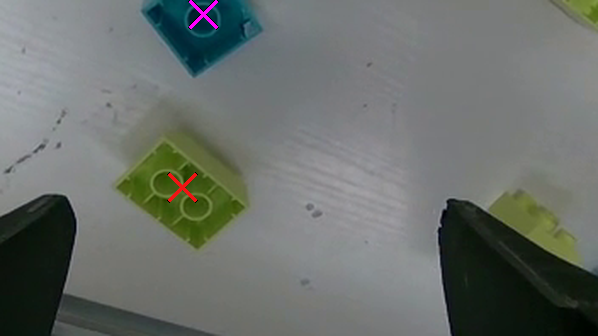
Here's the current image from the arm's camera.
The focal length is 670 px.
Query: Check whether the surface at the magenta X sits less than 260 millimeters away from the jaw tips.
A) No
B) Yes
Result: B)
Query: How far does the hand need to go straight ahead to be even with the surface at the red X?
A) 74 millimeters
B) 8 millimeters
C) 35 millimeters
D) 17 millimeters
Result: A)
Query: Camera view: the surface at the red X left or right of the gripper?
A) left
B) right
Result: A)
